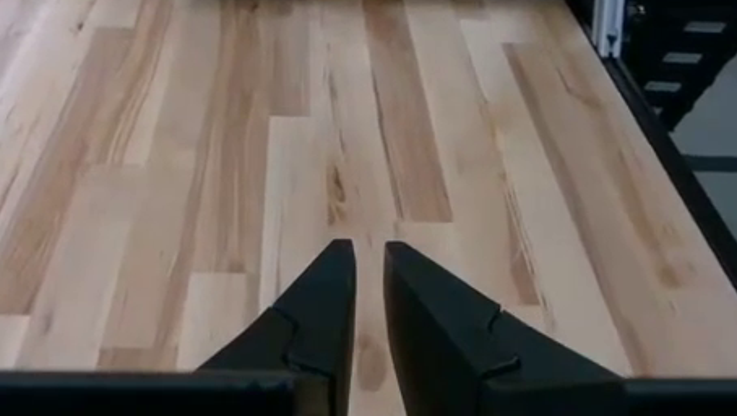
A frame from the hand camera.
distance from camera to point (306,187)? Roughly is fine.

The distance between the lens and point (306,187) is 15 inches.

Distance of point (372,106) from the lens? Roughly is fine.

Seen from the camera, point (372,106) lies at a depth of 18 inches.

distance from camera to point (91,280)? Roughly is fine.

From where the picture was taken, point (91,280) is about 13 inches away.

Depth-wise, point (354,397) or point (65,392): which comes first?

Of point (65,392) and point (354,397), the one nearer the lens is point (65,392).

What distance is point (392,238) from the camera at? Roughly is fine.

Point (392,238) lies at roughly 15 inches from the camera.

